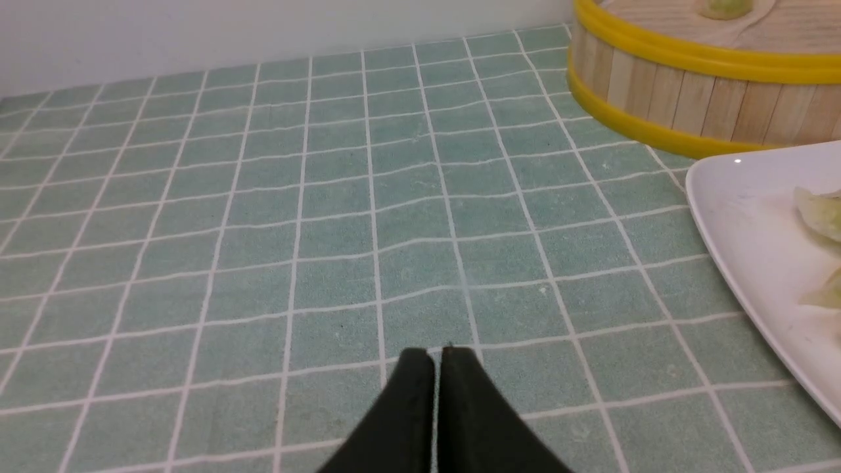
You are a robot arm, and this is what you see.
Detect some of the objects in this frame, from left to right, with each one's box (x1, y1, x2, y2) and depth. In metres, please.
yellow rimmed wooden basket: [568, 0, 841, 158], 0.385 m
white plate: [687, 141, 841, 426], 0.354 m

